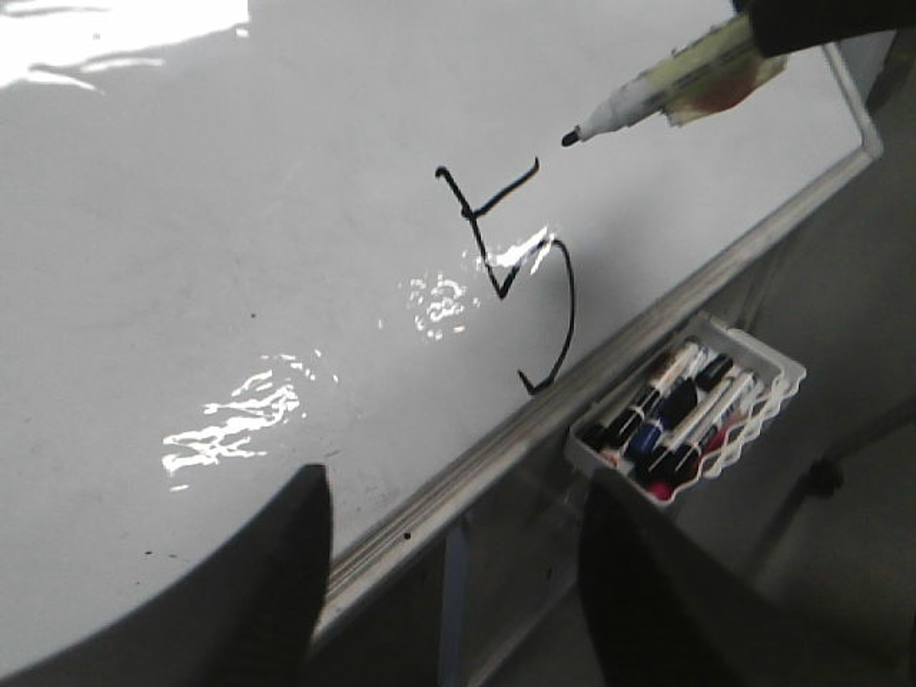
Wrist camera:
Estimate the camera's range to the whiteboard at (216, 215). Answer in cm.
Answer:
26.5 cm
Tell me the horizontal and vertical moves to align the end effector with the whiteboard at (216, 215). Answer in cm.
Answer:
8.8 cm to the left, 1.4 cm up
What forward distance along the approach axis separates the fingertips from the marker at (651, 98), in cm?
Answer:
17.7 cm
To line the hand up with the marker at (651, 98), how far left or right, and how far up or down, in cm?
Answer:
7.5 cm to the right, 5.5 cm up
